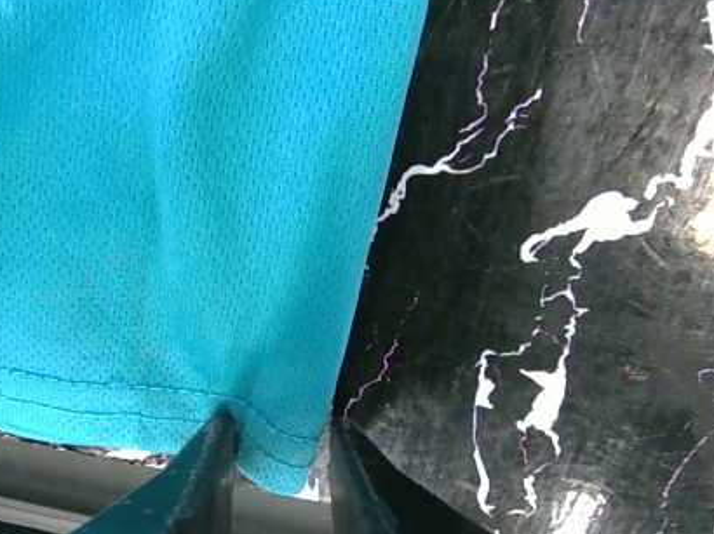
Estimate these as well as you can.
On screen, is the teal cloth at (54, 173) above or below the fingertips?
above
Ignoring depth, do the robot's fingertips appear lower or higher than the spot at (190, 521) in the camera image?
higher
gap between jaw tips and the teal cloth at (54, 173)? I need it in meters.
about 0.070 m
